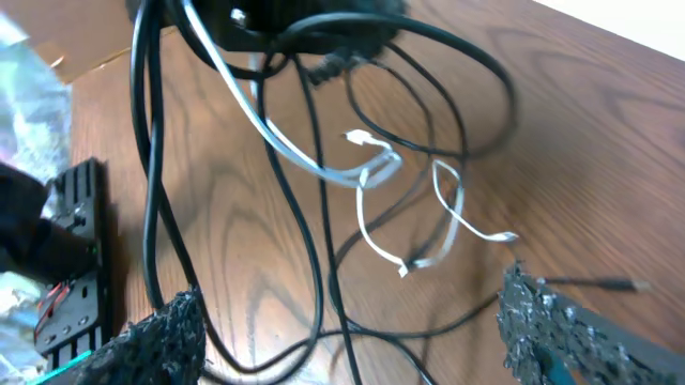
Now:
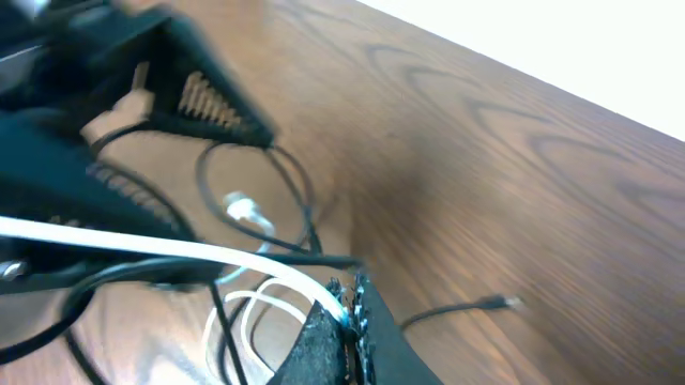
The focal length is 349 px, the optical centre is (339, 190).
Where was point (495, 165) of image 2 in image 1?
[630, 161]
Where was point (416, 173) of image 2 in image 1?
[534, 160]
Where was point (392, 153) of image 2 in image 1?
[508, 137]
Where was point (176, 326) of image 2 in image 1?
[282, 268]
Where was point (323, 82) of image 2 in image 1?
[440, 63]
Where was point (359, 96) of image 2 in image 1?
[477, 79]
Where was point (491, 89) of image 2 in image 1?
[636, 79]
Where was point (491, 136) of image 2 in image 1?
[630, 130]
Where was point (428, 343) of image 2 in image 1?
hidden
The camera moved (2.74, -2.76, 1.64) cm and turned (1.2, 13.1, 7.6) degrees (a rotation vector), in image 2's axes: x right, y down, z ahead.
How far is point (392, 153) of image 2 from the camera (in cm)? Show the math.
Match in image 1: (508, 137)
Lens distortion: small
Corrected for the turn = (508, 137) rotated by (-1.2, -13.1, -7.6) degrees = (411, 133)
Disparity in y = 133 - 153 = -20 px
Pixels from centre = 133 - 190 = -57 px
Depth = (focal length × move down - pixels from centre × move ahead) / disparity = (349 × (-2.76) - (-57) × 1.64) / (-20) = (-963.24 - (-93.48)) / (-20) = -869.76 / (-20) = 43.5 cm
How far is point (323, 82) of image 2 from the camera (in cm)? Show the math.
Match in image 1: (440, 63)
Lens distortion: small
Corrected for the turn = (440, 63) rotated by (-1.2, -13.1, -7.6) degrees = (341, 69)
Disparity in x = 341 - 323 = 18 px
Pixels from centre = 341 - 339 = 2 px
Depth = (focal length × move right - pixels from centre × move ahead) / disparity = (349 × 2.74 - 2 × 1.64) / 18 = (956.26 - 3.28) / 18 = 952.98 / 18 = 52.9 cm
